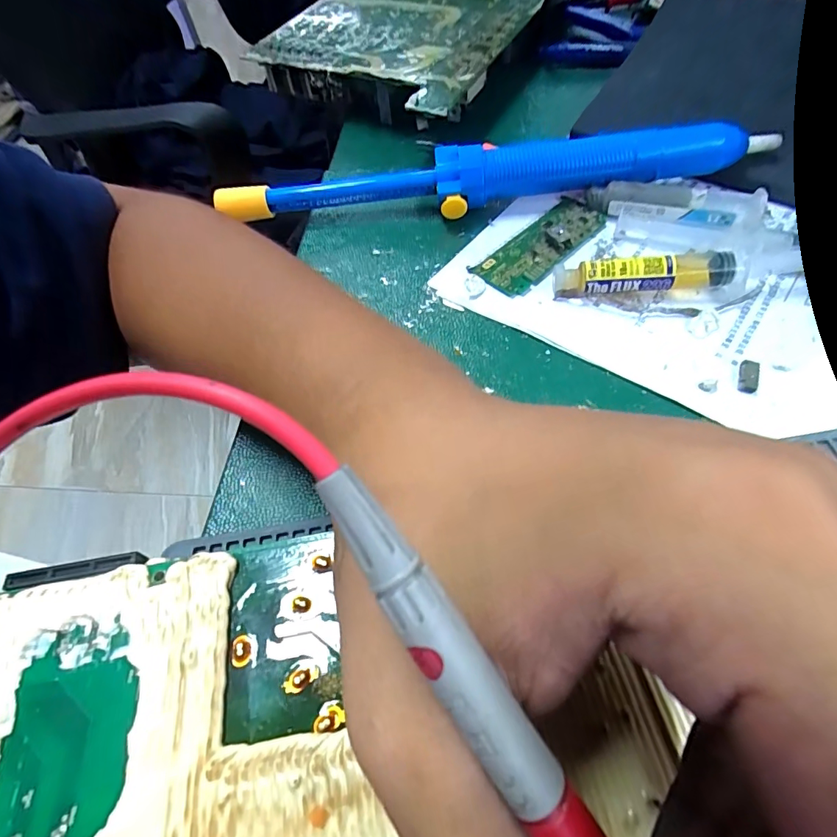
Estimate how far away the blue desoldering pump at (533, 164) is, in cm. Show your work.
Opposite edges: (214, 196), (779, 146)
Physical size ≈ 33.7 cm
Size in the image = √((779 − 214)² + (196 − 146)²) = 567 px
Focal length ≈ 460 px
Distance = focal length × physical size ÷ size in the image = 460 × 33.7 ÷ 567 = 27.3 cm
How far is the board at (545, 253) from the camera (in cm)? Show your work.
Opposite edges: (495, 288), (600, 210)
Physical size ≈ 7.5 cm
Size in the image = √((600 − 495)² + (288 − 210)²) = 131 px
Distance = focal length × physical size ÷ size in the image = 460 × 7.5 ÷ 131 = 26.3 cm
